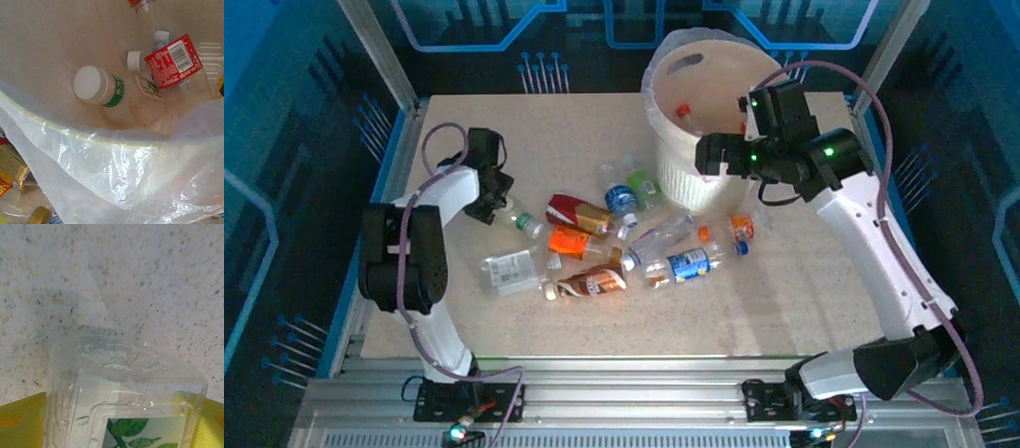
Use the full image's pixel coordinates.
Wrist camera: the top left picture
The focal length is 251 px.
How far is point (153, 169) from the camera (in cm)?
10.1
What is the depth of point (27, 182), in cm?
37.9
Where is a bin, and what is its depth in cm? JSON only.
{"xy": [37, 30], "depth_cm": 21.8}
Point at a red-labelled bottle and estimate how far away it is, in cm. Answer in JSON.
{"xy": [172, 61], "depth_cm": 29.5}
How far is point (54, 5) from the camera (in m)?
0.237
